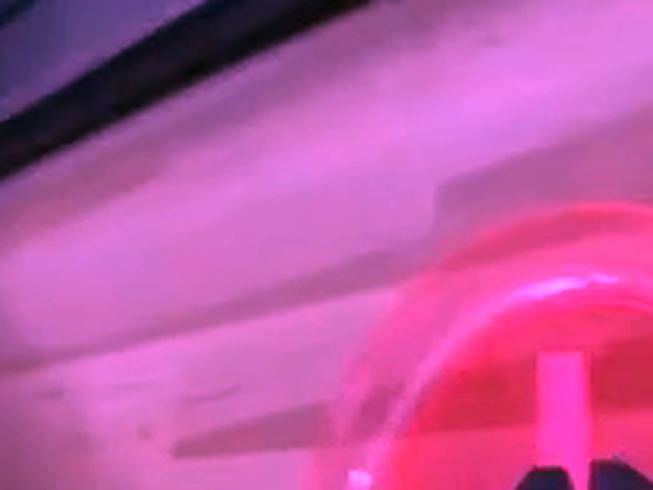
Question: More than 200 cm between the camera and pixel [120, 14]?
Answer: yes

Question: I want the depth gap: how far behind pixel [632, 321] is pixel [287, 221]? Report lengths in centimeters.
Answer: ~11.1 cm

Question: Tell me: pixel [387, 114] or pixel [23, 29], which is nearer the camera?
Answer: pixel [387, 114]

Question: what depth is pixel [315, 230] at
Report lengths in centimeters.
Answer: ~32.7 cm

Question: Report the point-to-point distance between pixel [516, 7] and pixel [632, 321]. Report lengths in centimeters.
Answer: ~10.4 cm

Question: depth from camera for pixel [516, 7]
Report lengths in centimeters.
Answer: ~28.8 cm

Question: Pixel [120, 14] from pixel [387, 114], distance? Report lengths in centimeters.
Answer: ~233.3 cm

